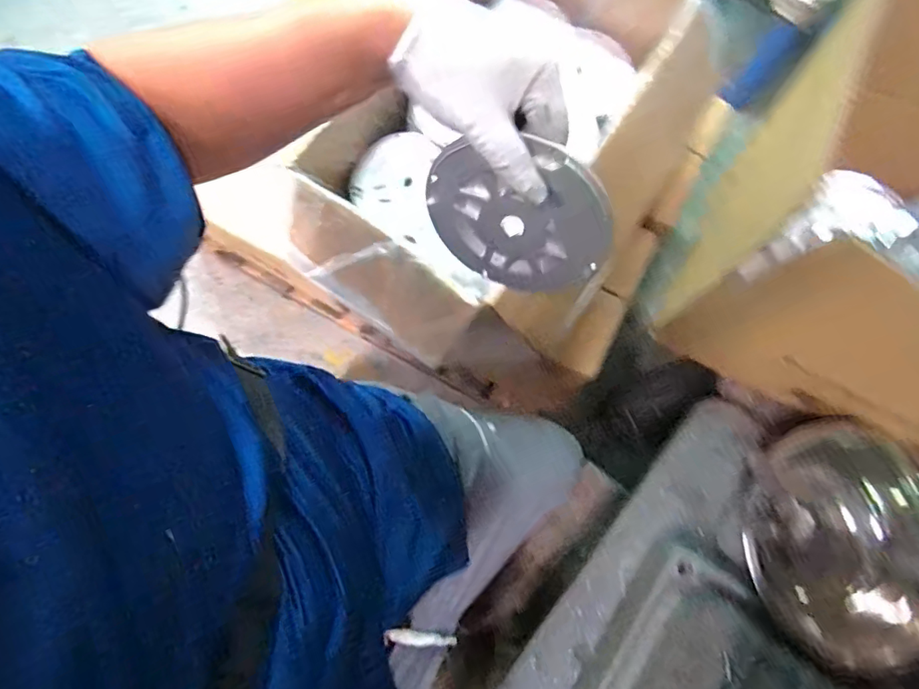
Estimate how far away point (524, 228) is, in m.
0.366
